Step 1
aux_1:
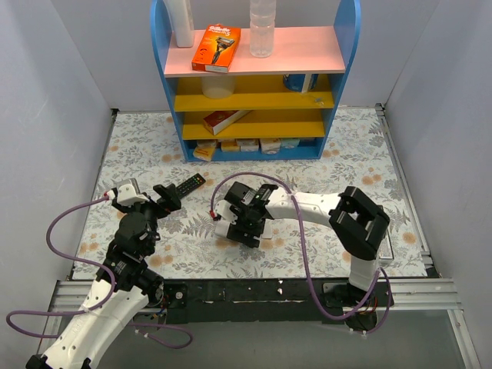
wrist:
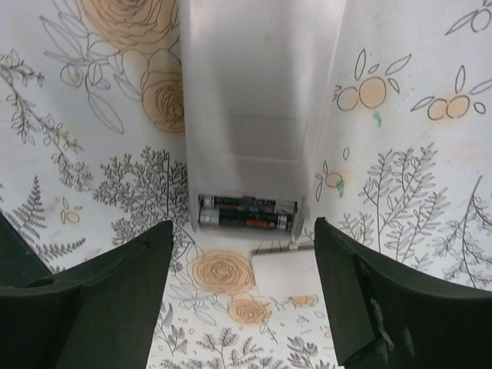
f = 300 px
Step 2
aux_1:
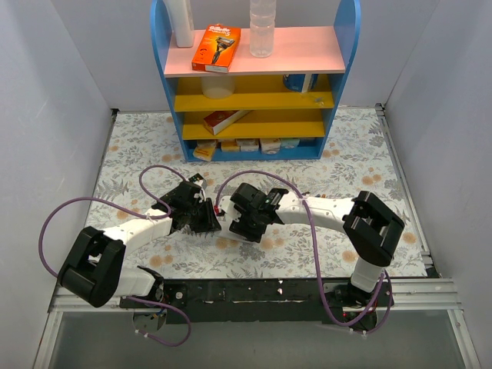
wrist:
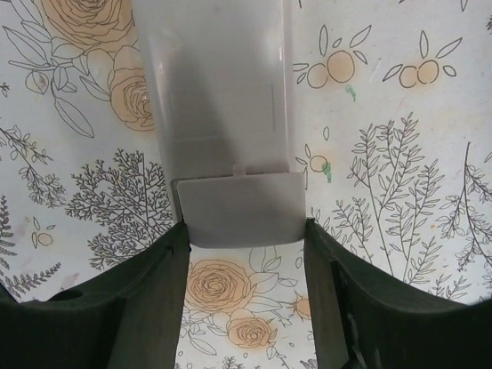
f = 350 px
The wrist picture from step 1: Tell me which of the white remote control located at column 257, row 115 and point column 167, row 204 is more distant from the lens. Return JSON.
{"answer": "point column 167, row 204"}

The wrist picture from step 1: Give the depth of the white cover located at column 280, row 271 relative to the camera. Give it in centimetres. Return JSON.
{"answer_cm": 18.1}

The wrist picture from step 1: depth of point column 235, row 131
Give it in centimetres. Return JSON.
{"answer_cm": 11.3}

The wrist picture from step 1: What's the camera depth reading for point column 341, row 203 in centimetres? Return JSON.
{"answer_cm": 15.2}

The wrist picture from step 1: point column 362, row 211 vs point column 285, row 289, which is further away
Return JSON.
{"answer": "point column 285, row 289"}

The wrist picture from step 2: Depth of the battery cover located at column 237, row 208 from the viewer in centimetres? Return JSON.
{"answer_cm": 14.0}

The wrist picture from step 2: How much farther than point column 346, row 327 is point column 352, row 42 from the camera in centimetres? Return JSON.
{"answer_cm": 5.3}

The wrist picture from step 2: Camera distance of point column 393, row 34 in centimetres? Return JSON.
{"answer_cm": 13.5}

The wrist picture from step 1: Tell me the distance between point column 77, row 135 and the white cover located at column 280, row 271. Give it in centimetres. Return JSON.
{"answer_cm": 13.0}

